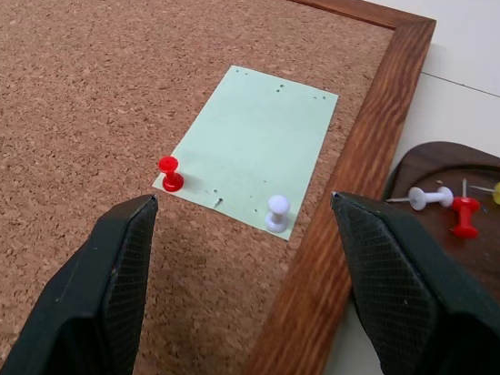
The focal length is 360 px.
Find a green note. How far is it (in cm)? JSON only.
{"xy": [261, 144], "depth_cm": 13.8}
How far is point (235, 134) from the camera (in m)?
0.14
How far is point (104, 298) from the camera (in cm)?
6.2
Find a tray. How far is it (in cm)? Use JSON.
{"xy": [440, 168], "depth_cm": 13.3}
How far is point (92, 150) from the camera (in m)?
0.13
